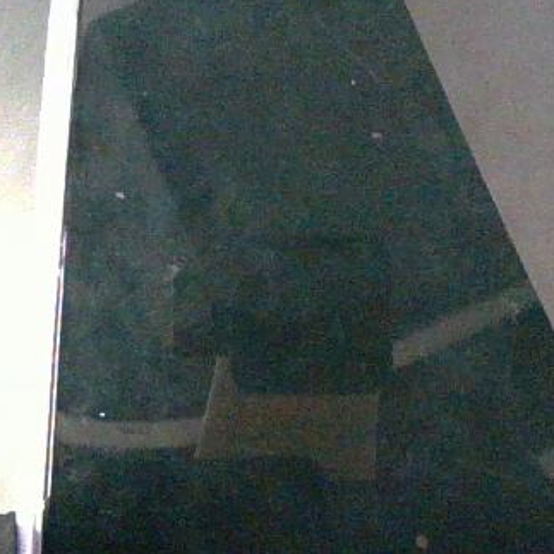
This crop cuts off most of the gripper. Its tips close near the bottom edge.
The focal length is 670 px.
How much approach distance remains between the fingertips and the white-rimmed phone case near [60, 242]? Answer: That'd be 7.1 cm.
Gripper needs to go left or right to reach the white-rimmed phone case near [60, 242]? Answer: Left, judging by the image.
